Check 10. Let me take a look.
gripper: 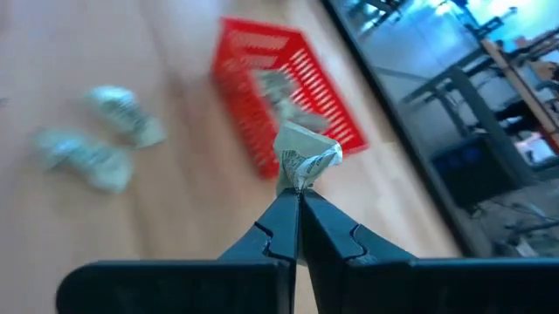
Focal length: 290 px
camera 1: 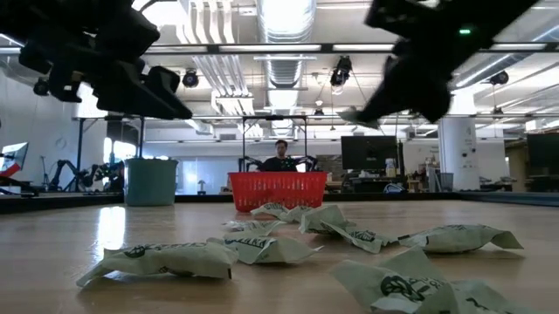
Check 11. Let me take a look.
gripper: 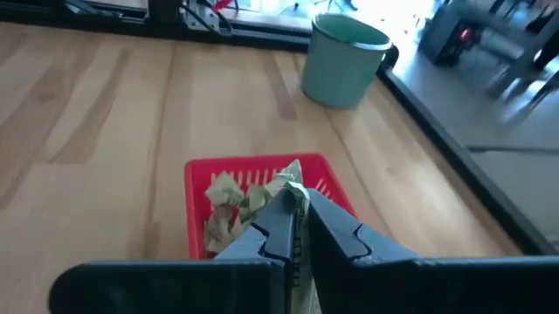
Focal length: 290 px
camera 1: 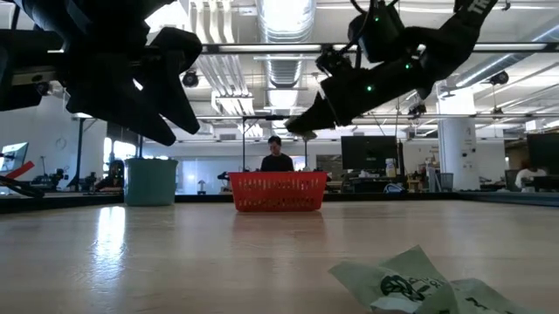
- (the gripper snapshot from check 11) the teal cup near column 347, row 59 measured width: 10.2 centimeters
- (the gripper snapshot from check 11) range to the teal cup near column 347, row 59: 35.5 centimeters
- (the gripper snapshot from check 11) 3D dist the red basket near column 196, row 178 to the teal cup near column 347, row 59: 24.8 centimeters
